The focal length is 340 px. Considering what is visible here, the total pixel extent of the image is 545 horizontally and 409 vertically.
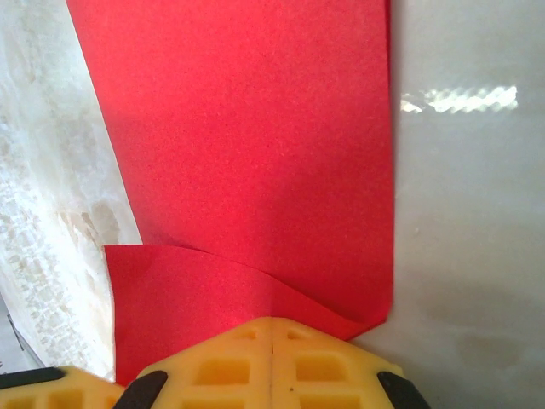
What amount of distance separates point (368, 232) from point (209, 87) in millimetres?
49

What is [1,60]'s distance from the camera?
0.552 ft

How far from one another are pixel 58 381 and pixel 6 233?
0.288m

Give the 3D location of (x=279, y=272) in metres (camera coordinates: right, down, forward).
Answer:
(0.002, 0.016, 0.083)

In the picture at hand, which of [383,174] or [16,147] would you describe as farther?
[16,147]

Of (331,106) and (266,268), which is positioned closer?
(331,106)

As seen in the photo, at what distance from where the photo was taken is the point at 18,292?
39.8cm

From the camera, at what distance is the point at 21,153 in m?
0.200

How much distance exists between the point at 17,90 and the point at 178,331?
0.488ft

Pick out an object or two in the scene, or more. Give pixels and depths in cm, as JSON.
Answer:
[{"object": "sheet", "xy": [255, 128], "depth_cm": 7.3}]

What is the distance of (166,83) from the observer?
0.288ft

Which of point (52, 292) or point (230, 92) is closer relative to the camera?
point (230, 92)

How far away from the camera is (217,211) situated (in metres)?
0.091

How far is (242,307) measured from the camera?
3.78 inches

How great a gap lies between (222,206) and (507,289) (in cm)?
6.4

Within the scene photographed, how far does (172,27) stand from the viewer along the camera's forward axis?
3.14 inches

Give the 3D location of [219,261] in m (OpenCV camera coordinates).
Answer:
(-0.015, 0.015, 0.097)

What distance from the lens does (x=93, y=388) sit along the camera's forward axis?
10.5 cm
